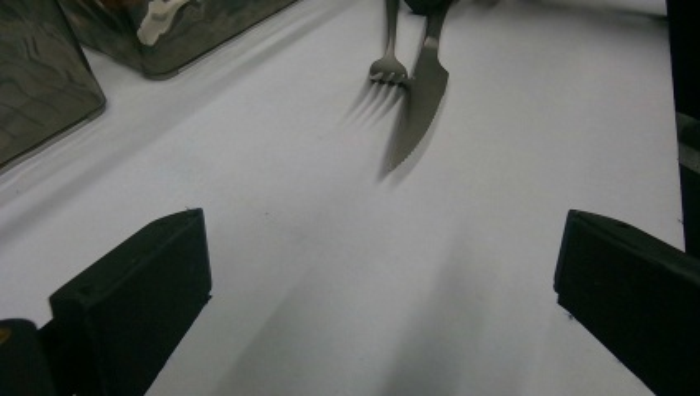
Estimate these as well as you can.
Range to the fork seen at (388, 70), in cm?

22.3 cm

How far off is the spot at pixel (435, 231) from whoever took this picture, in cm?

15.7 cm

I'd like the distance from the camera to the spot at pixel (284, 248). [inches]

5.6 in

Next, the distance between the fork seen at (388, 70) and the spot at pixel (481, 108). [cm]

6.1 cm

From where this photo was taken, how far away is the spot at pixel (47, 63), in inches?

5.6 in

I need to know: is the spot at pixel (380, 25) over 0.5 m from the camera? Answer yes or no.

No

